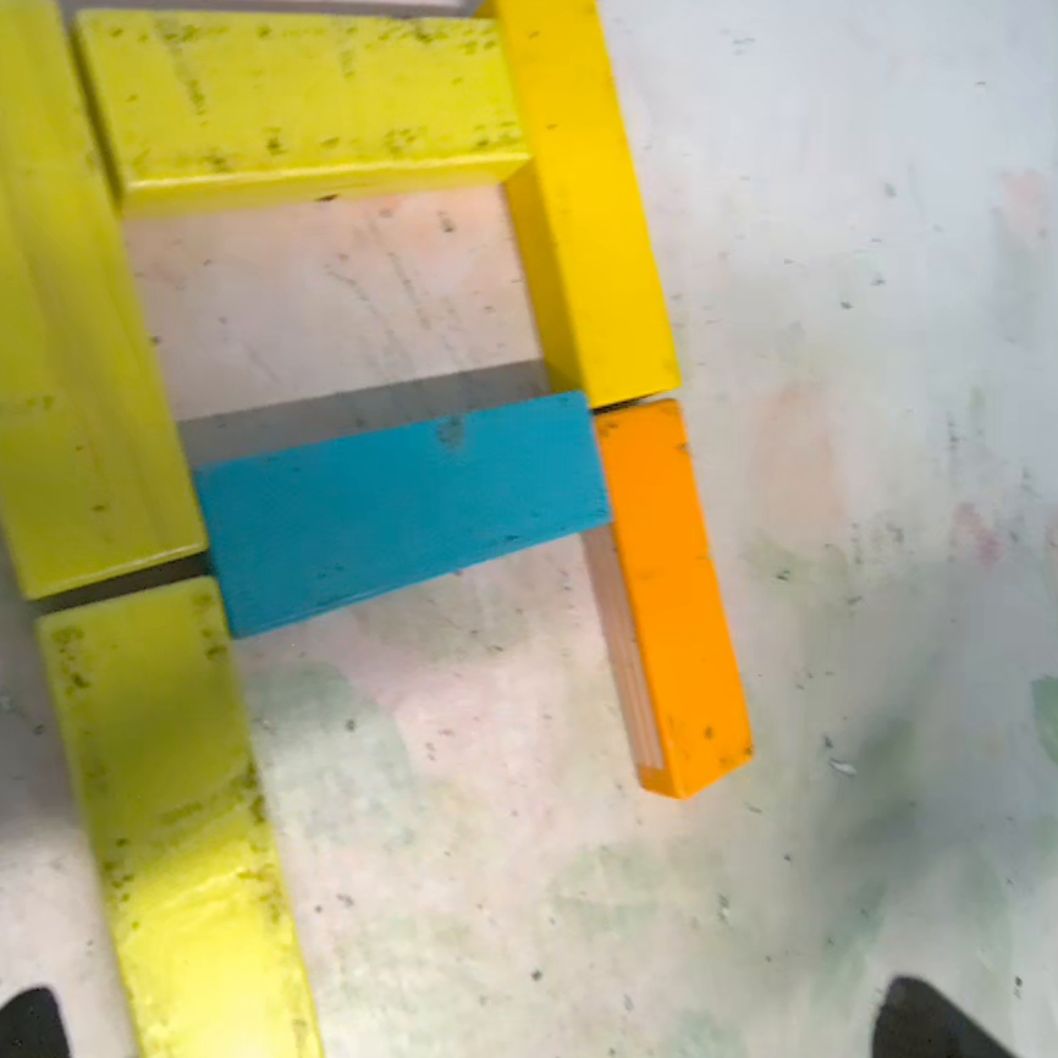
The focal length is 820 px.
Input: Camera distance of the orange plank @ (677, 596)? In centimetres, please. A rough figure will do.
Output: 20 centimetres
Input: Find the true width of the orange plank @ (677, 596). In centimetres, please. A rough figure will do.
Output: 3 centimetres
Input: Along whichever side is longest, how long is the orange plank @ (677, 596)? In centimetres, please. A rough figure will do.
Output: 9 centimetres
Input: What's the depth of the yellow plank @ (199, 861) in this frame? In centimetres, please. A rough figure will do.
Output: 14 centimetres
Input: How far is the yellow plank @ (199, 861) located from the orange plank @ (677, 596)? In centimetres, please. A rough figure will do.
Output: 12 centimetres
